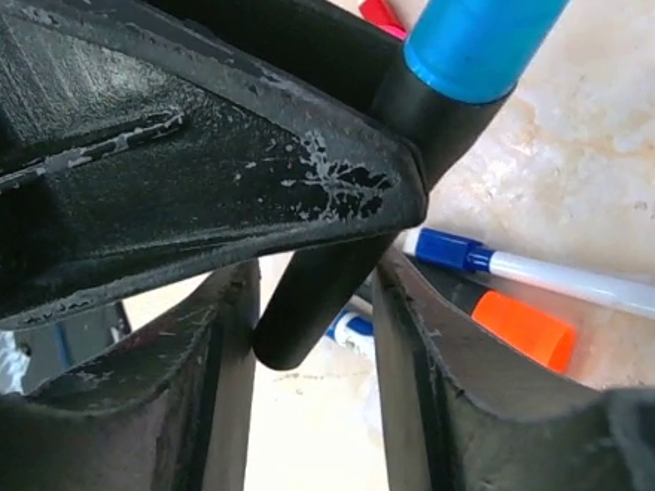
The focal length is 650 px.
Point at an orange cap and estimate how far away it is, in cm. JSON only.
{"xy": [521, 326], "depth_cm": 22.0}
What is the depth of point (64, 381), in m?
0.072
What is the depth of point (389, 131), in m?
0.089
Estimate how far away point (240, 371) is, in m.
0.101
